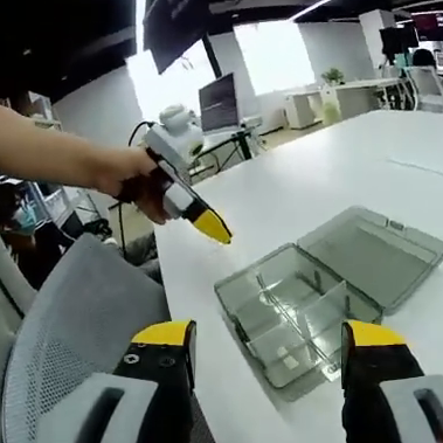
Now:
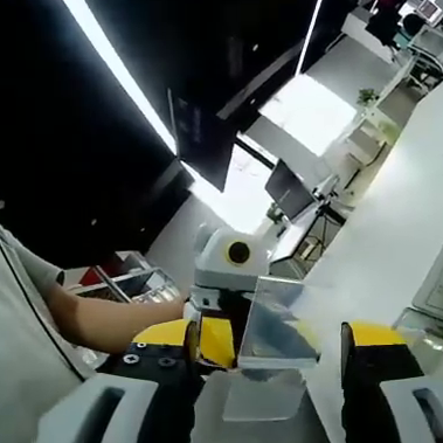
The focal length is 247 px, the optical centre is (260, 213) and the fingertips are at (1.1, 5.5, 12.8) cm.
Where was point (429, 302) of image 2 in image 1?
[311, 249]
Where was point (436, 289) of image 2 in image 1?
[321, 242]
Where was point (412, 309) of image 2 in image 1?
[295, 246]
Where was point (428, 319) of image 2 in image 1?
[306, 261]
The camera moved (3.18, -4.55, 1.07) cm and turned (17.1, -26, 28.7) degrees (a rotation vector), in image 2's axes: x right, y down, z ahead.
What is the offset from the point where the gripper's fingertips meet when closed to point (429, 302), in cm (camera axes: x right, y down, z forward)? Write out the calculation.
Same point in image 1: (311, 249)
Lens distortion: too large to triangulate
Depth ≈ 22.4 cm
Right of the camera ≈ 19.6 cm
Down from the camera ≈ 10.4 cm
From the fingertips = (right, down, depth) - fingertips = (19.6, 10.4, 22.4) - (1.1, 5.5, 12.8) = (18.5, 4.9, 9.6) cm
Between the fingers? no
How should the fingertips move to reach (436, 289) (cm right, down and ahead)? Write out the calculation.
Same point in image 1: (321, 242)
Lens distortion: too large to triangulate
Depth ≈ 22.7 cm
Right of the camera ≈ 20.8 cm
Down from the camera ≈ 9.0 cm
From the fingertips = (right, down, depth) - fingertips = (20.8, 9.0, 22.7) - (1.1, 5.5, 12.8) = (19.7, 3.5, 9.9) cm
Between the fingers? no
